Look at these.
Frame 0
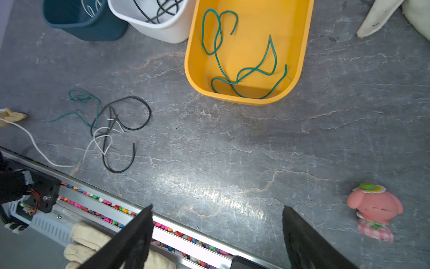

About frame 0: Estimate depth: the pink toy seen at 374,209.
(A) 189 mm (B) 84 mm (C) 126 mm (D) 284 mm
A
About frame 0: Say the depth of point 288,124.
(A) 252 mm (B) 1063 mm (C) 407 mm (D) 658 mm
A
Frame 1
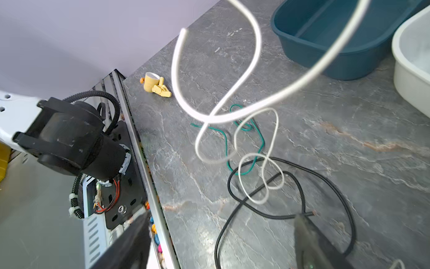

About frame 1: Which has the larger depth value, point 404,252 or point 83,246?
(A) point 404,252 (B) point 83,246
B
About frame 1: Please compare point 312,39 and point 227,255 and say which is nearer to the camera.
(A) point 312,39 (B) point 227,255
B
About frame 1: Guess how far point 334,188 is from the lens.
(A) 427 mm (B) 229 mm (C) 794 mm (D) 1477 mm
B
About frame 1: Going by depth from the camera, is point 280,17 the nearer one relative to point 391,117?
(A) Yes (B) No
B
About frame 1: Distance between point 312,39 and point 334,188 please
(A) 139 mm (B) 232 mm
B
